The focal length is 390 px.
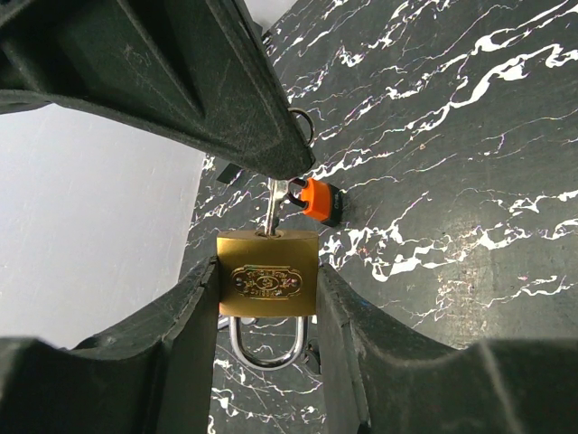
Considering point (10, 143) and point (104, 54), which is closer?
point (104, 54)

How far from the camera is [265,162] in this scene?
125mm

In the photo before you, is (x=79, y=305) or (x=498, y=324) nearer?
(x=498, y=324)

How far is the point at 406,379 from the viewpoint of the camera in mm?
47

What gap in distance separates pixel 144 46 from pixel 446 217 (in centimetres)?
28.0

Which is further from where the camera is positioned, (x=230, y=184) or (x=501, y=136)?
(x=230, y=184)

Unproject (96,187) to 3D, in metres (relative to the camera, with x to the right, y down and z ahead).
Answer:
(-0.351, -0.053, 0.695)

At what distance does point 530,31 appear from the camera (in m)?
0.320

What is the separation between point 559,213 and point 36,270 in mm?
688

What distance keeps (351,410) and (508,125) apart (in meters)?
0.304

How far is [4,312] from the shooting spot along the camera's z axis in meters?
0.573

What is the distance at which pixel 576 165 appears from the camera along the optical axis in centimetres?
26.1

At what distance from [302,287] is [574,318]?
194mm

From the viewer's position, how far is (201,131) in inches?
4.78

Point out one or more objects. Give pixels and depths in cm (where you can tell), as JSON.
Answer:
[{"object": "small brass padlock", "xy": [267, 286], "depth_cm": 13.8}, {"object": "silvery key blade", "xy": [271, 206]}, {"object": "ring", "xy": [305, 122]}]

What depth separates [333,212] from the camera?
0.427 meters

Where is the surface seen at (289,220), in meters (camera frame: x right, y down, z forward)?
(0.000, 0.004, 0.507)

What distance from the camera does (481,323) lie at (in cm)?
27.6
